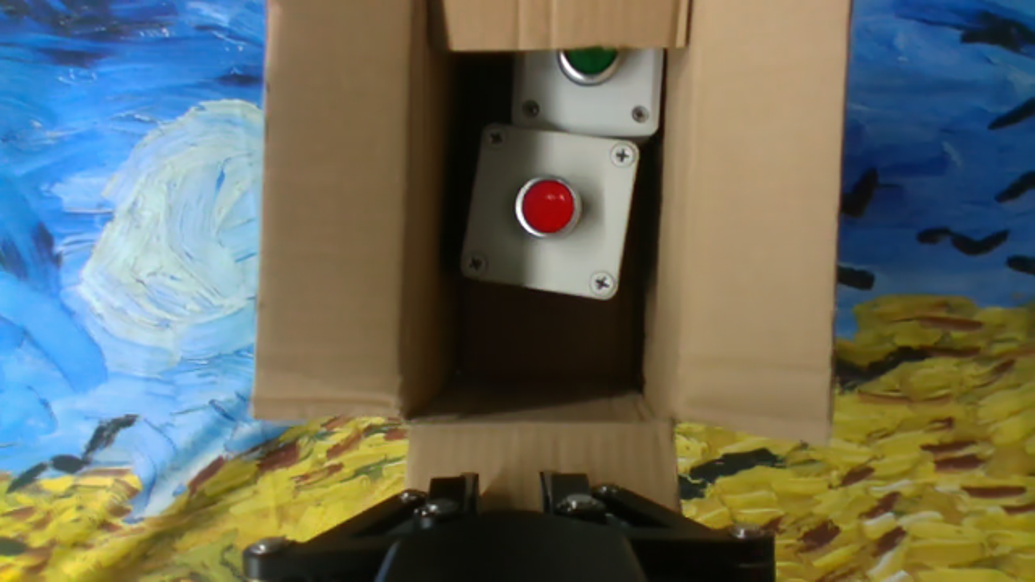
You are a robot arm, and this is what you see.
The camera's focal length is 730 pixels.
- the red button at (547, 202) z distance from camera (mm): 322
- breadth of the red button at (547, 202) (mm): 26
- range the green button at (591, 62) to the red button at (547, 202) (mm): 67
